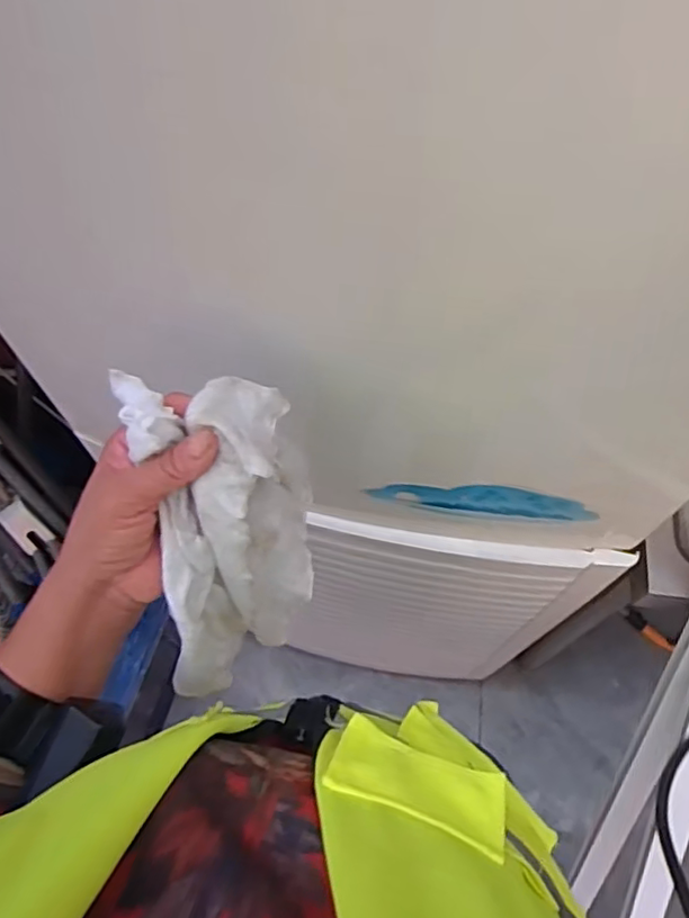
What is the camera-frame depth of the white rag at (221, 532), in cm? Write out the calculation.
Edge pixels: (135, 376), (203, 697)
Real size across the line of sight ≈ 20.3 cm
Size in the image = √((203 − 135)² + (697 − 376)²) = 328 px
Focal length ≈ 670 px
Distance = focal length × real size / size in the image = 670 × 20.3 / 328 = 41.5 cm
